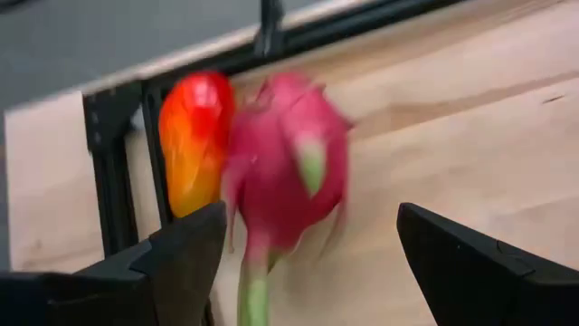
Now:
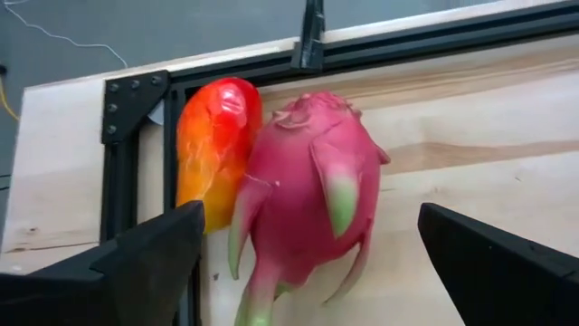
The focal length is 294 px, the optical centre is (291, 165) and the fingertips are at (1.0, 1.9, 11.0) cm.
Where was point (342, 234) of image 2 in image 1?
[315, 193]
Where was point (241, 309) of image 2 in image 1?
[241, 280]
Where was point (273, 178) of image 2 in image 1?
[250, 157]
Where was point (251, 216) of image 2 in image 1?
[236, 194]
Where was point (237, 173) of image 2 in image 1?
[219, 158]
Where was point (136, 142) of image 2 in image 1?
[122, 147]
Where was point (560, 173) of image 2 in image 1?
[510, 116]
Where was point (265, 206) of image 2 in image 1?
[247, 182]
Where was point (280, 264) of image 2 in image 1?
[268, 233]
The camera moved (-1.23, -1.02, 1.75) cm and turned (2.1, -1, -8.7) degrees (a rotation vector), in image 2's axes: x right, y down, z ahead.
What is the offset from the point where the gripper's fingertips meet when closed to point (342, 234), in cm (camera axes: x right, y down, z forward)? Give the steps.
In image 1: (315, 193)
Lens distortion: small
With the camera's turn undone = (315, 193) rotated by (-2.1, 1, 8.7) degrees = (315, 208)
Shift in x = 315 − 342 = -27 px
Pixels from centre = 315 − 291 = 24 px
Depth = (focal length × move right − pixels from centre × move ahead) / shift = (294 × (-1.23) − 24 × 1.75) / (-27) = (-361.62 − 42) / (-27) = -403.62 / (-27) = 14.9 cm
Right of the camera = (x − centre x) × depth / focal length = (342 − 291) × 14.9 / 294 = 2.6 cm
Down from the camera = (y − centre y) × depth / focal length = (234 − 165) × 14.9 / 294 = 3.5 cm
From the fingertips = (right, down, depth) − fingertips = (2.6, 3.5, 14.9) − (1.0, 1.9, 11.0) = (1.6, 1.6, 3.9) cm
Between the fingers? no
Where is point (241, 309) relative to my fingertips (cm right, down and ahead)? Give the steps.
In image 1: (241, 280)
Lens distortion: small
With the camera's turn undone = (241, 280) rotated by (-2.1, 1, 8.7) degrees = (228, 283)
Shift in y = 283 − 309 = -26 px
Pixels from centre = 283 − 165 = 118 px
Depth = (focal length × move down − pixels from centre × move ahead) / shift = (294 × (-1.02) − 118 × 1.75) / (-26) = (-299.88 − 206.5) / (-26) = -506.38 / (-26) = 19.5 cm
Right of the camera = (x − centre x) × depth / focal length = (241 − 291) × 19.5 / 294 = -3.3 cm
Down from the camera = (y − centre y) × depth / focal length = (309 − 165) × 19.5 / 294 = 9.6 cm
From the fingertips = (right, down, depth) − fingertips = (-3.3, 9.6, 19.5) − (1.0, 1.9, 11.0) = (-4.3, 7.7, 8.5) cm
Between the fingers? no
